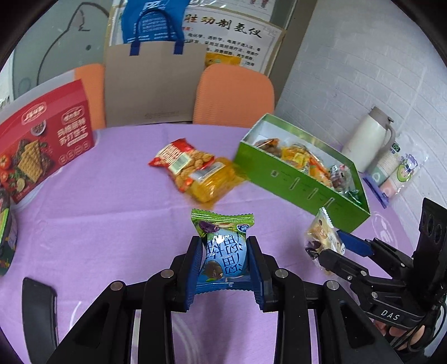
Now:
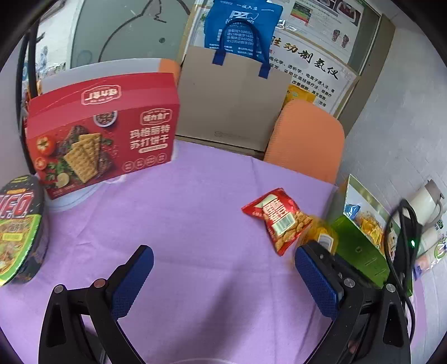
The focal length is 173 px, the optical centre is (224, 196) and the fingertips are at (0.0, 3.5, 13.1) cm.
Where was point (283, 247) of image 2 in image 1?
[184, 184]
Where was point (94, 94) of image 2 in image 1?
[29, 114]
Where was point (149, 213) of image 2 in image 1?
[82, 187]
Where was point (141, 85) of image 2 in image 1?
[59, 96]
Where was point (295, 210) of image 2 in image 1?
[190, 150]
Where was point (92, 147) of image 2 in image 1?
[35, 152]
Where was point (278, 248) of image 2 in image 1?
[179, 185]
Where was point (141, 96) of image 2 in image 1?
[60, 104]
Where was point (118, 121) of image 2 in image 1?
[47, 127]
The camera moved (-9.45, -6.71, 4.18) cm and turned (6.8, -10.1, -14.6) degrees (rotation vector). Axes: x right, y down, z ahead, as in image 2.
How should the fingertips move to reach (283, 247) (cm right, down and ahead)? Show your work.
Same point in image 1: (184, 184)
Lens distortion: too large to triangulate
Depth by eye ≈ 22.1 cm
Right of the camera ≈ 8.2 cm
Down from the camera ≈ 6.9 cm
Offset = (right, down, depth) − fingertips = (8.2, 6.9, 22.1) − (0.0, 3.5, 13.1) = (8.2, 3.4, 9.0) cm
If I closed now, would that point be between the fingertips? no
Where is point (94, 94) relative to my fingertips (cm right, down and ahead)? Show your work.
Same point in image 1: (29, 114)
Lens distortion: too large to triangulate
Depth by eye ≈ 14.0 cm
Right of the camera ≈ -16.3 cm
Down from the camera ≈ -12.7 cm
Offset = (right, down, depth) − fingertips = (-16.3, -12.7, 14.0) − (0.0, 3.5, 13.1) = (-16.3, -16.2, 0.9) cm
If I closed now, would that point be between the fingertips? no
